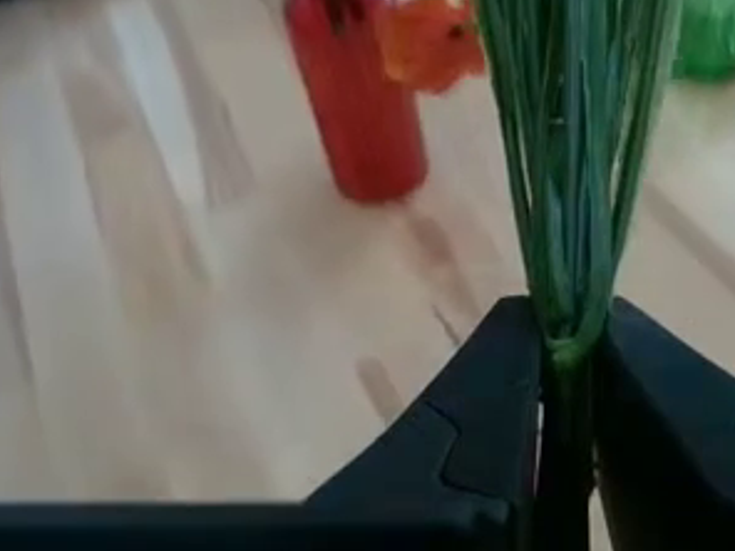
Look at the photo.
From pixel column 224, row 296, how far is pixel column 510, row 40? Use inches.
12.4 inches.
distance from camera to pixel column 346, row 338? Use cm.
37.7 centimeters.
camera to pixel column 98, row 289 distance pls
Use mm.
426 millimeters.
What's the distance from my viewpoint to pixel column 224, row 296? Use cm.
40.6 centimeters.
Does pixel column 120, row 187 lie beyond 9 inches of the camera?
Yes.
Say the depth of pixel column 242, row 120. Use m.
0.483 meters.
